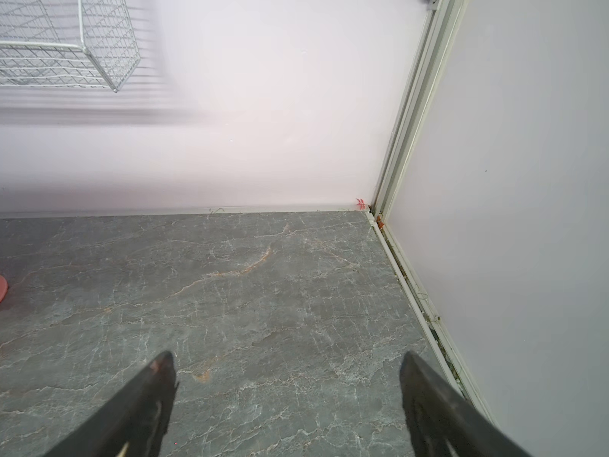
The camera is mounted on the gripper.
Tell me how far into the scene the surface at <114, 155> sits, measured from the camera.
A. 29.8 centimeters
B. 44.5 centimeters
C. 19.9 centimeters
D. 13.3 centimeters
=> B
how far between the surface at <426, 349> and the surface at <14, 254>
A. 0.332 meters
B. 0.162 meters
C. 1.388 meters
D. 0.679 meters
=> D
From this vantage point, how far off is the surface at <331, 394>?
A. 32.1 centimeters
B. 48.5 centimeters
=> A
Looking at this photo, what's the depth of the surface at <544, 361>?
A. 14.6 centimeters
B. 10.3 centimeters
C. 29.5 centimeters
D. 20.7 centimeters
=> C
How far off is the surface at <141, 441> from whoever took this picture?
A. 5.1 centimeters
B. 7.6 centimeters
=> B
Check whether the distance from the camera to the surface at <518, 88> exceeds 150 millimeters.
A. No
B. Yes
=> B
